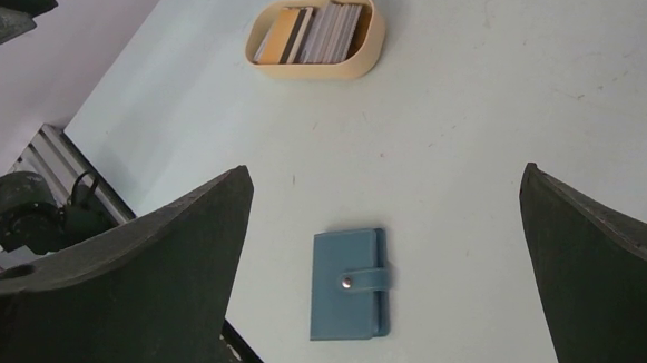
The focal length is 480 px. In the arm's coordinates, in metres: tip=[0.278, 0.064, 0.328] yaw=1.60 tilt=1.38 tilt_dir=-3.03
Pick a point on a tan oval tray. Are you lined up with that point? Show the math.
Tan oval tray: at (356, 65)
Spot straight below the gripper: (538, 295)
Offset right in the image ≈ -0.166 m
Offset up in the image ≈ 0.262 m
Image right, in the arm's axes = (cos(yaw), sin(yaw)) = (cos(1.60), sin(1.60)) = (-0.029, 1.000)
Image up, in the arm's axes = (-sin(yaw), cos(yaw)) = (-1.000, -0.029)
Move = offset right × image right + offset up × image up = -0.166 × (-0.029, 1.000) + 0.262 × (-1.000, -0.029) = (-0.257, -0.174) m
New position = tip + move = (0.278, 0.064) + (-0.257, -0.174) = (0.021, -0.110) m
Length of the move = √((-0.257)² + (-0.174)²) = 0.310 m
Lined up (within 0.02 m)? 0.310 ≥ 0.02, so no
